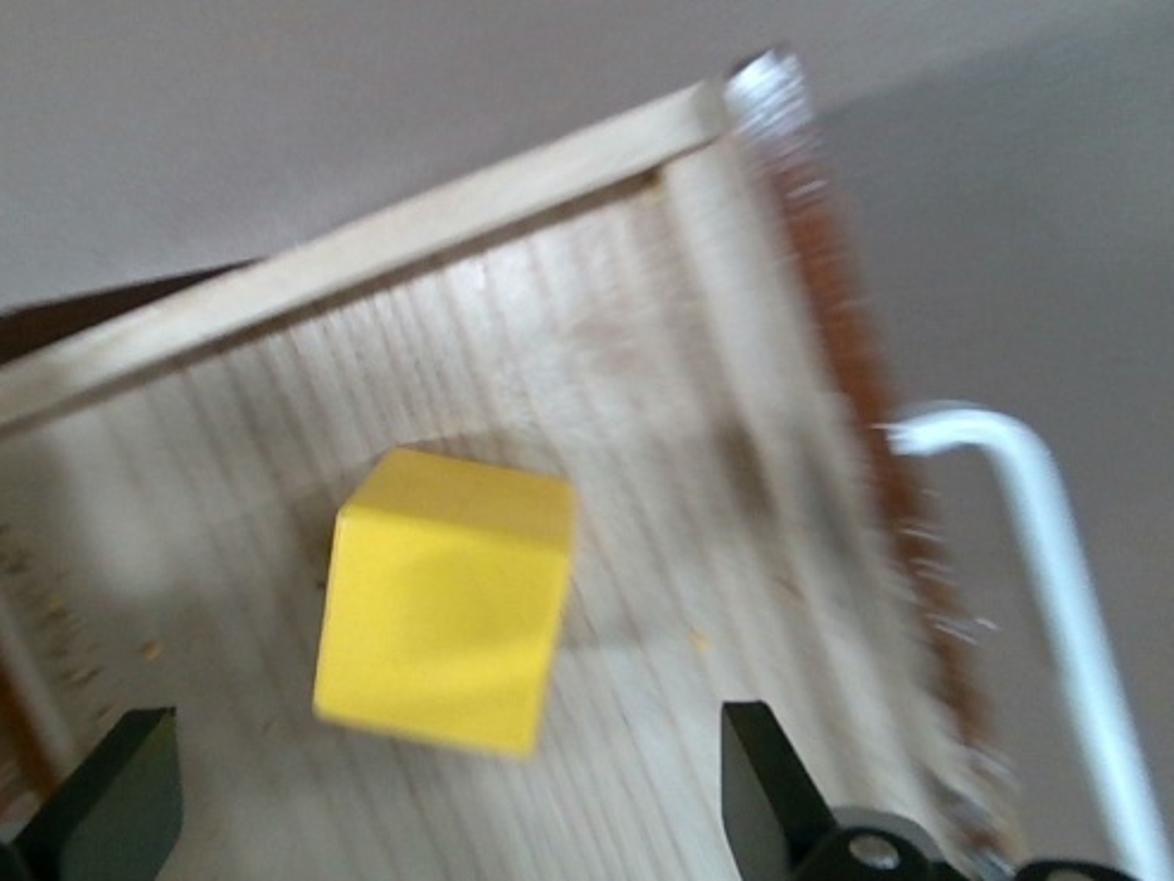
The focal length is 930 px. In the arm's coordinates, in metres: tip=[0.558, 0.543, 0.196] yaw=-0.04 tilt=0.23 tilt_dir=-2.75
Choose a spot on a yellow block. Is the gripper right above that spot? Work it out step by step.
Yellow block: at (451, 548)
Where the gripper would land: (494, 633)
Offset right in the image: about -0.009 m
Offset up in the image: about 0.020 m
Image right, in the arm's axes = (cos(yaw), sin(yaw)) = (cos(-0.04), sin(-0.04)) = (0.999, -0.040)
Image up, in the arm's axes = (-sin(yaw), cos(yaw)) = (0.040, 0.999)
Move = offset right * image right + offset up * image up = -0.009 * (0.999, -0.040) + 0.020 * (0.040, 0.999) = (-0.008, 0.020) m
Goal = tip + move = (0.558, 0.543) + (-0.008, 0.020) = (0.550, 0.563) m
Distance to move = sqrt((-0.008)^2 + 0.020^2) = 0.022 m
Lined up (within 0.02 m)? 0.022 >= 0.02, so no
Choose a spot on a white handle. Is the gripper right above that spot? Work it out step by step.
White handle: at (1022, 465)
Where the gripper would land: (494, 633)
Offset right in the image: about 0.154 m
Offset up in the image: about -0.004 m
Image right, in the arm's axes = (cos(yaw), sin(yaw)) = (cos(-0.04), sin(-0.04)) = (0.999, -0.040)
Image up, in the arm's axes = (-sin(yaw), cos(yaw)) = (0.040, 0.999)
Move = offset right * image right + offset up * image up = 0.154 * (0.999, -0.040) + (-0.004) * (0.040, 0.999) = (0.154, -0.010) m
Goal = tip + move = (0.558, 0.543) + (0.154, -0.010) = (0.712, 0.533) m
Distance to move = sqrt(0.154^2 + (-0.010)^2) = 0.154 m
Lined up (within 0.02 m)? 0.154 >= 0.02, so no
